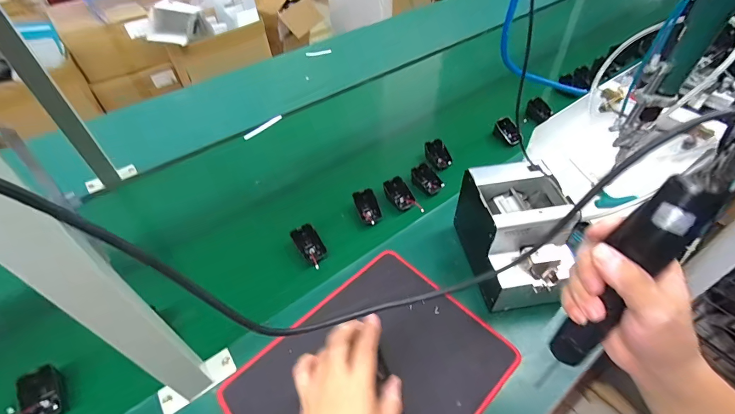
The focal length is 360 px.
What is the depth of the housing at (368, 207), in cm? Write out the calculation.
Edge pixels: (360, 190), (374, 225)
Real size ≈ 7.3 cm
Size in the image = √((374 - 360)² + (225 - 190)²) = 38 px
Distance from the camera = focal length · real size / size in the image = 360 · 7.3 / 38 = 69.2 cm
